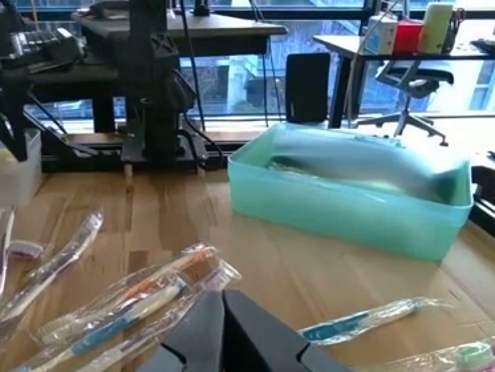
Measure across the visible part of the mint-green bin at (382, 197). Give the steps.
Real size ≈ 25.4 cm
Edges: (231, 156), (469, 212)
Size in pixels = √((469 − 231)² + (212 − 156)²) = 244 px
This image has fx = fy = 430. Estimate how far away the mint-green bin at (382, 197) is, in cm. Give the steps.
Distance = focal length × real size ÷ size in pixels = 430 × 25.4 ÷ 244 = 44.8 cm
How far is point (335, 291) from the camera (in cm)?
39.5
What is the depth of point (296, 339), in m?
0.076
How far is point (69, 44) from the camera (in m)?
0.414
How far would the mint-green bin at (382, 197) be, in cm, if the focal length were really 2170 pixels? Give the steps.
Distance = focal length × real size ÷ size in pixels = 2170 × 25.4 ÷ 244 = 225.9 cm
